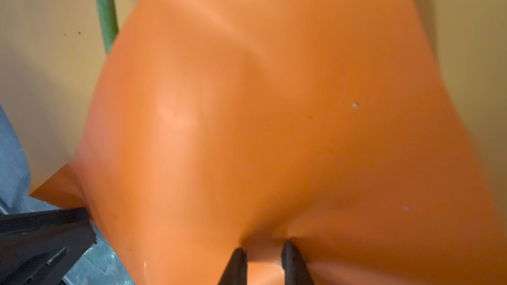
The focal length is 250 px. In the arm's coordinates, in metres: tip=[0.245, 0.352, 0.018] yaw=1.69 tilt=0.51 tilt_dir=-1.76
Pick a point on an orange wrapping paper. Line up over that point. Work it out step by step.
Orange wrapping paper: at (272, 121)
Going straight down, the gripper lands at: (265, 255)
Error right in the image ≈ 0.004 m
Error up in the image ≈ 0.053 m
Image right, in the arm's axes = (cos(yaw), sin(yaw)) = (cos(1.69), sin(1.69)) = (-0.119, 0.993)
Image up, in the arm's axes = (-sin(yaw), cos(yaw)) = (-0.993, -0.119)
Move = error right × image right + error up × image up = 0.004 × (-0.119, 0.993) + 0.053 × (-0.993, -0.119) = (-0.053, -0.002) m
New position = tip + move = (0.245, 0.352) + (-0.053, -0.002) = (0.192, 0.350) m
Distance to move = √((-0.053)² + (-0.002)²) = 0.053 m
Lined up before the move (within 0.02 m)? 0.053 ≥ 0.02, so no
